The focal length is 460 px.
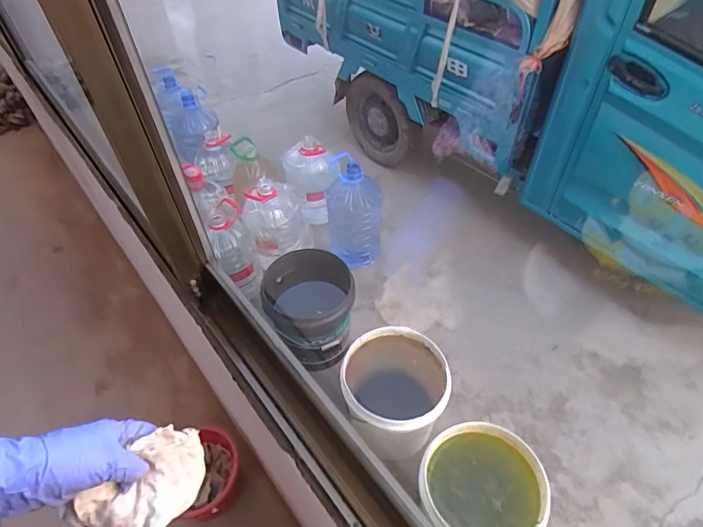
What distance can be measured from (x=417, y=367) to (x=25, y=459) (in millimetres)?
1119

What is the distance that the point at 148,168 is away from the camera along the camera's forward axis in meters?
0.561

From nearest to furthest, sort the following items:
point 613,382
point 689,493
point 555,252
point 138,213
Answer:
point 138,213 < point 689,493 < point 613,382 < point 555,252

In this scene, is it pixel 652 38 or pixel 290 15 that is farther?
pixel 290 15

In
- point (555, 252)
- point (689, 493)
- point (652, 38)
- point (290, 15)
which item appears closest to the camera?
point (652, 38)

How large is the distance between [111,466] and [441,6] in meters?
1.649

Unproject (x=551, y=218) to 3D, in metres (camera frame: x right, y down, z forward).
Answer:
(0.774, -0.174, 1.791)

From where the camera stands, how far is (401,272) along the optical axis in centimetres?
217.1

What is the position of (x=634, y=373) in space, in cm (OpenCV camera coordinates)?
(100.9, 39.1, 165.1)

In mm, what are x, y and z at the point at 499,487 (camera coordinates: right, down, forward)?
(370, 561, 1159)

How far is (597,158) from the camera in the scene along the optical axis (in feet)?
4.985

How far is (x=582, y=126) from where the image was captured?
148.5cm

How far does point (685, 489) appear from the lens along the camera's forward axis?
55.33 inches

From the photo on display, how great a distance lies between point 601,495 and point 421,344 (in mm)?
714

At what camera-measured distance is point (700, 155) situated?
1301 mm

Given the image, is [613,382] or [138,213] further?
[613,382]

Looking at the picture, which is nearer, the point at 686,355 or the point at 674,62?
the point at 674,62

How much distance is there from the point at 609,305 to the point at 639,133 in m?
0.742

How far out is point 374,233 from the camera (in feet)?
6.060

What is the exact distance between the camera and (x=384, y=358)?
1411 millimetres

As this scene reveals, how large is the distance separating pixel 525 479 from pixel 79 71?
1226mm

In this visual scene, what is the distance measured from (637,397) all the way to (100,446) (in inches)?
67.83

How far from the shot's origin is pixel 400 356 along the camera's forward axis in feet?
4.590
